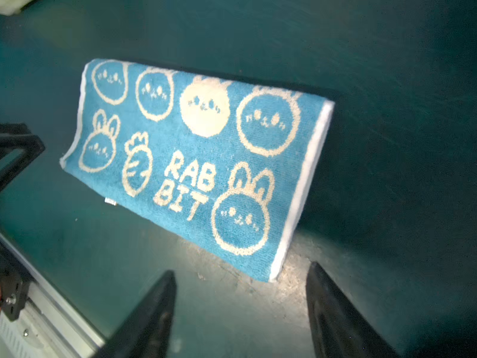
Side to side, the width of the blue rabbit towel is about 12.3cm.
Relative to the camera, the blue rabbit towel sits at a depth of 16.2cm.
